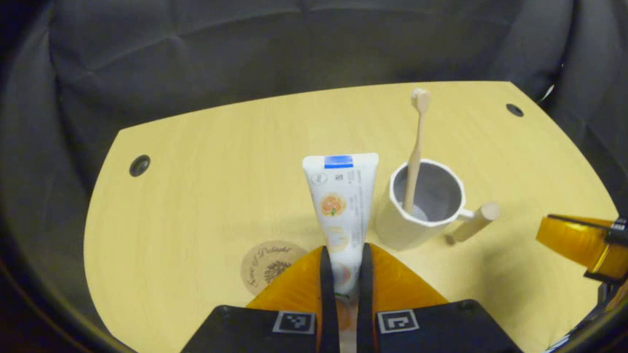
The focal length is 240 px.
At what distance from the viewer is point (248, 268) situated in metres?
0.247

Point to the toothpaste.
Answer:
(341,210)

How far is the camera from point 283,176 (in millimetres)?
339

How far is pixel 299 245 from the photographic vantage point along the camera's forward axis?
26.9 cm

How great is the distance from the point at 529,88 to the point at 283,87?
3.169ft

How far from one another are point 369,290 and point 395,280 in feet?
0.051

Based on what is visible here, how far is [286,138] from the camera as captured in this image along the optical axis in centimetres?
39.2

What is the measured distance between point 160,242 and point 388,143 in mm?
405

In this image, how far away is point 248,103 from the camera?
1.566 ft

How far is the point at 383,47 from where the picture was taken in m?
0.504

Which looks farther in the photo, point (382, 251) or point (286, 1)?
point (286, 1)

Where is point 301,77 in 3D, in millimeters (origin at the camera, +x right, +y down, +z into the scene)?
(-41, -304, 575)

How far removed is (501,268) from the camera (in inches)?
8.08

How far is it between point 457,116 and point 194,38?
0.678m

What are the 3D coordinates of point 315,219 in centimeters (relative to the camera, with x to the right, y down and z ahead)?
(0.0, 6.3, 29.1)

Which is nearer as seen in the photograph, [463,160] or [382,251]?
[382,251]

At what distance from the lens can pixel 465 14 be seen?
1.246 feet

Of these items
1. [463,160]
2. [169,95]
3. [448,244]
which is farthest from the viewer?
[169,95]
